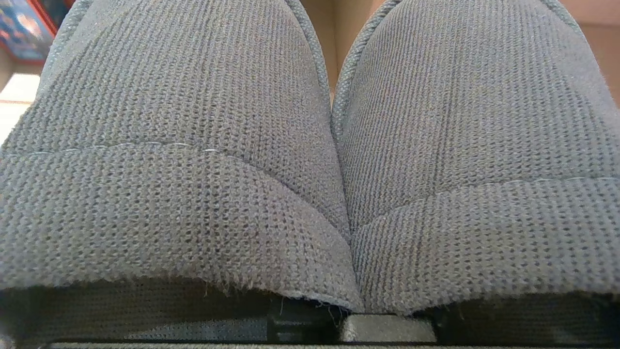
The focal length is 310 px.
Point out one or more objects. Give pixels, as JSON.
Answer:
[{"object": "grey-blue slippers", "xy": [310, 160]}]

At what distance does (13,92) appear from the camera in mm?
708
